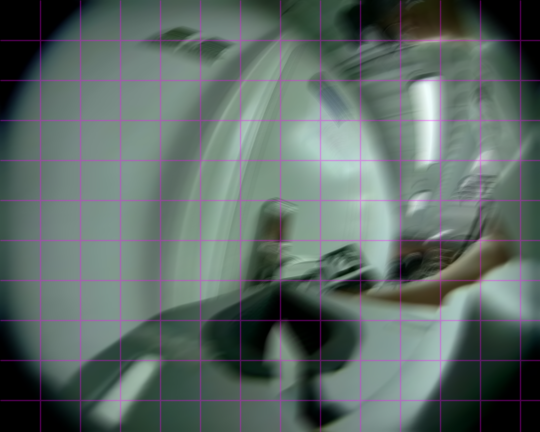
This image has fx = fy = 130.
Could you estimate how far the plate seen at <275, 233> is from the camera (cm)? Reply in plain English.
In camera coordinates, the plate seen at <275, 233> has a depth of 29.7 cm.
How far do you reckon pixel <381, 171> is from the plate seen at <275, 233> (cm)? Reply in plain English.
Taking depth into account, pixel <381, 171> and the plate seen at <275, 233> are 149.2 cm apart.
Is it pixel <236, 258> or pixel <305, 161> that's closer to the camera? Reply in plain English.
When pixel <236, 258> and pixel <305, 161> are compared by distance to the camera, the closer is pixel <236, 258>.
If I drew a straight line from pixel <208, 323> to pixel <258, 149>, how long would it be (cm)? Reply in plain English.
Measured point to point, pixel <208, 323> and pixel <258, 149> are 30.1 cm apart.
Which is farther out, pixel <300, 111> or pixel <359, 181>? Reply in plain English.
Checking pixel <300, 111> against pixel <359, 181>, the farther from the camera turns out to be pixel <359, 181>.
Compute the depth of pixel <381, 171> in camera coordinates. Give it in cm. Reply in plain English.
The camera sees pixel <381, 171> at a depth of 106.9 cm.
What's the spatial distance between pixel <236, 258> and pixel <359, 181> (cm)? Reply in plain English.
In the real scene, pixel <236, 258> and pixel <359, 181> are separated by 72.7 cm, point to point.
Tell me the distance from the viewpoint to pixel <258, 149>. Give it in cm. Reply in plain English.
From the lens, pixel <258, 149> is about 26.6 cm away.
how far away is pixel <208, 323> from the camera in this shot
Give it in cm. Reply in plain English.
The distance from the camera to pixel <208, 323> is 4.5 cm.
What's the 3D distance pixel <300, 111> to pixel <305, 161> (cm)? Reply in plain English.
The vector from pixel <300, 111> to pixel <305, 161> has a length of 17.9 cm.
